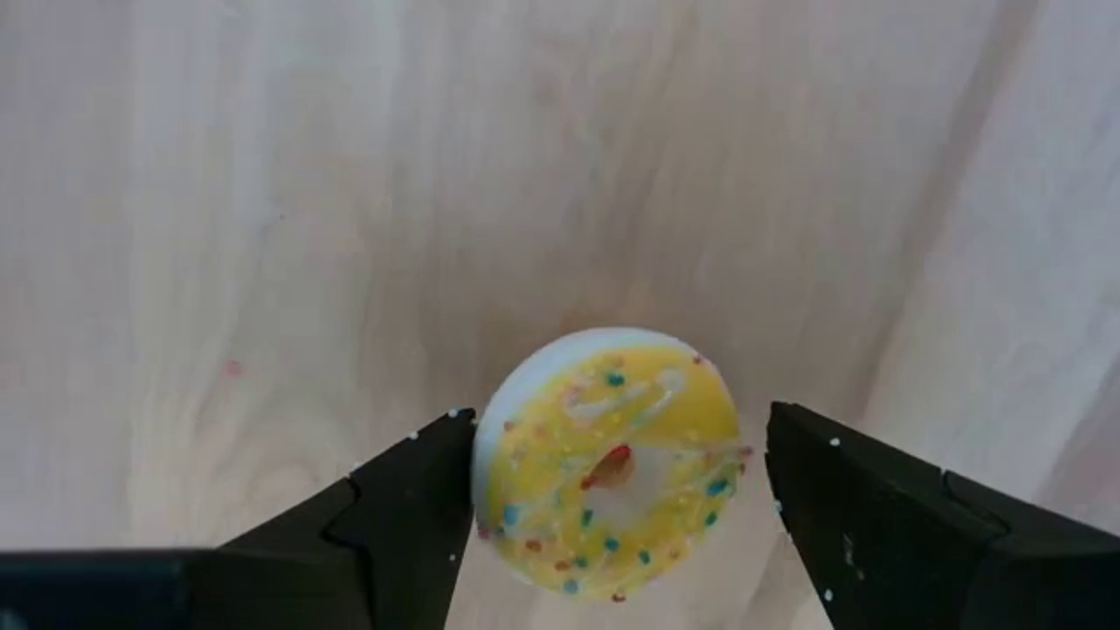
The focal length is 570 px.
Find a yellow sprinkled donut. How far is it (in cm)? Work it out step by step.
Position in the image: (608, 454)
Opposite edges: (507, 562), (699, 356)
Span in the image = √((699 - 507)² + (562 - 356)²) = 282 px
Physical span ≈ 4.6 cm
Distance from the camera = focal length · physical span / span in the image = 570 · 4.6 / 282 = 9.3 cm
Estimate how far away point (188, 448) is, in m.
0.125
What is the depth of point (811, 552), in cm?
8.9
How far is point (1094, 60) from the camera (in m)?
0.096
